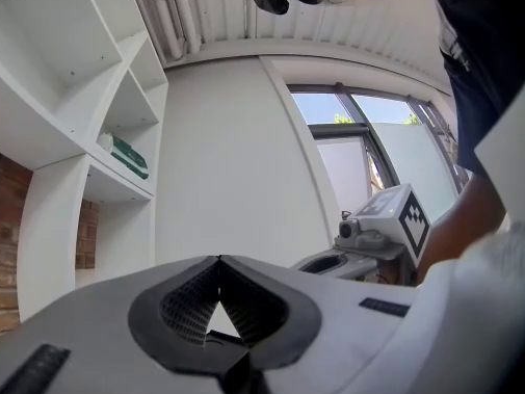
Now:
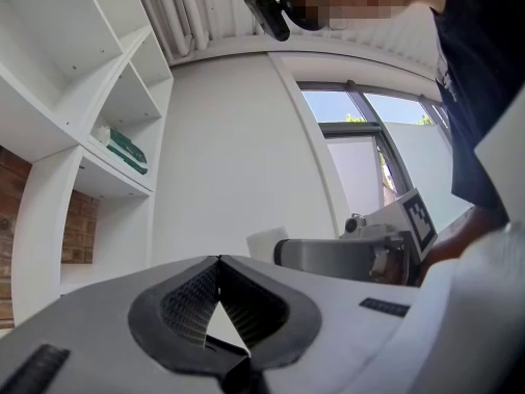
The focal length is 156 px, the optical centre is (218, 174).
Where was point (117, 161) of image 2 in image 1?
[121, 167]
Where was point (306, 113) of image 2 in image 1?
[296, 115]
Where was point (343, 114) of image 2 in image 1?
[332, 115]
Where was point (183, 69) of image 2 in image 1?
[176, 72]
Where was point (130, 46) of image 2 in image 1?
[129, 52]
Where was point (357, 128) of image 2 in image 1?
[345, 129]
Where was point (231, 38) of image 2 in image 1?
[223, 42]
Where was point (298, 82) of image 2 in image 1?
[288, 85]
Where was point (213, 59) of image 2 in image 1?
[206, 62]
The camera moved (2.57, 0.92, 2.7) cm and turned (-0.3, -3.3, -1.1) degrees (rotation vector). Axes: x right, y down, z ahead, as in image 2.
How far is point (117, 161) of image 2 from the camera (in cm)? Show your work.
Same point in image 1: (121, 167)
Lens distortion: too large to triangulate
Depth ≈ 35.5 cm
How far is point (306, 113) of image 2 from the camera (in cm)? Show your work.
Same point in image 1: (296, 115)
Lens distortion: too large to triangulate
Depth ≈ 97.6 cm
